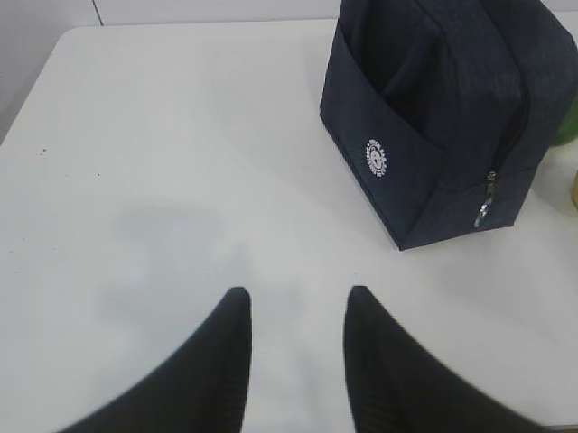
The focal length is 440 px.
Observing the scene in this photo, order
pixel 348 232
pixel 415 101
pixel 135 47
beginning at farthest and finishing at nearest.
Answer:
pixel 135 47 > pixel 348 232 > pixel 415 101

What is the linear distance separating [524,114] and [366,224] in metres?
0.165

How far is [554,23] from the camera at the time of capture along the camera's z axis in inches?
12.60

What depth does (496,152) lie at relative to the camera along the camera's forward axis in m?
0.332

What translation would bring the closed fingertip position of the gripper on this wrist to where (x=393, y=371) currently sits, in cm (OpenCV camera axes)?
(1.6, -0.2, -4.2)

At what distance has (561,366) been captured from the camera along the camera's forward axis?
338mm

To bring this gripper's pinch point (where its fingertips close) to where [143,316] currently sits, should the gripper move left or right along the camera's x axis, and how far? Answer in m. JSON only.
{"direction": "left", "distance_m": 0.123}

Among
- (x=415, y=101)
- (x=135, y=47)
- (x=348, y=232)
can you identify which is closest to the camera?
(x=415, y=101)

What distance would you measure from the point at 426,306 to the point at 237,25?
0.477 m

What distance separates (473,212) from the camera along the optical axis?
379mm

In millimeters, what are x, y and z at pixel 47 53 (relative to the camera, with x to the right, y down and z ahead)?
(-348, -214, 647)

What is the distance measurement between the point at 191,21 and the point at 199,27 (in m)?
0.017

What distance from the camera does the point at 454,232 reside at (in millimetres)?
397

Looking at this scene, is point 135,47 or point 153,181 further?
point 135,47

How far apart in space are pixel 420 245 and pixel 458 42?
0.182 m

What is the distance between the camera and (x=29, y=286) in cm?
38.8

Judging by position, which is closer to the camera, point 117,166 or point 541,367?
point 541,367

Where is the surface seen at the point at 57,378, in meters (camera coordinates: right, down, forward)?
(-0.175, 0.134, 0.340)

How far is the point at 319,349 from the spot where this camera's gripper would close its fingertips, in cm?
24.5

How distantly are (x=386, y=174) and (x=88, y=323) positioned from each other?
11.02 inches

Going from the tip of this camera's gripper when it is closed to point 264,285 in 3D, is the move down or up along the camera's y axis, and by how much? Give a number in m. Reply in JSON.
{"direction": "down", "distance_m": 0.041}

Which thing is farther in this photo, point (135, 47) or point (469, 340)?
point (135, 47)

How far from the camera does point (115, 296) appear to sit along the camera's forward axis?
0.381 meters

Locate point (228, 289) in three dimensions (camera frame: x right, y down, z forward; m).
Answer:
(-0.052, 0.076, 0.384)

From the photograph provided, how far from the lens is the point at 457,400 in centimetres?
6.9

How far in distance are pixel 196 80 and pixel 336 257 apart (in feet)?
1.011

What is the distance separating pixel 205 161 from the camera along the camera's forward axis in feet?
1.570
